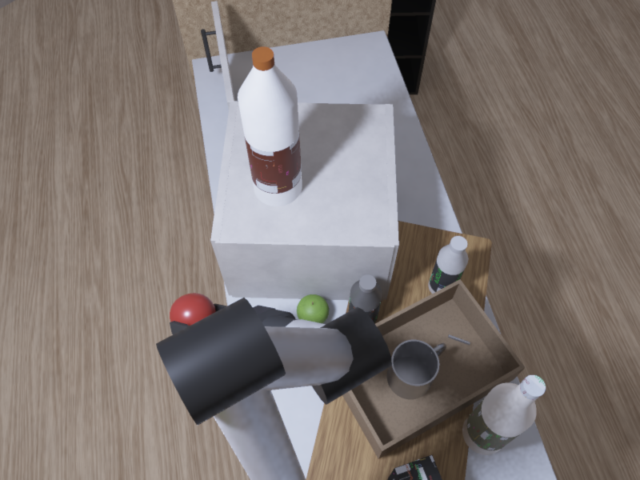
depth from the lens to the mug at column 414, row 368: 113.4 centimetres
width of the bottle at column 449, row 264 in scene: 5.4 centimetres
